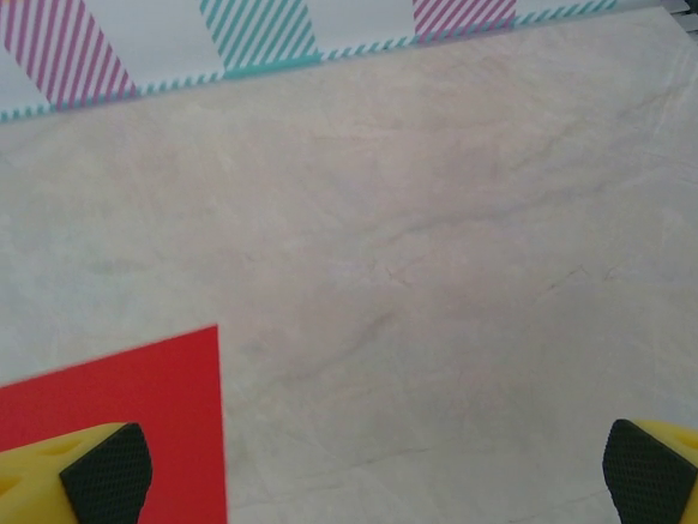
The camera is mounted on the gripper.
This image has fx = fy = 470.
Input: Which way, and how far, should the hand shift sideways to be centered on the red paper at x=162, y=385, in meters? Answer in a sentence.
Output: Lining my fingers up with the red paper at x=162, y=385 takes a sideways move of 0.108 meters left.
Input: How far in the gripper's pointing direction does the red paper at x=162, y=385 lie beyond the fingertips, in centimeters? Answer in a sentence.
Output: Projected onto the approach axis, the distance from the fingertips to the red paper at x=162, y=385 comes to 12.2 centimeters.
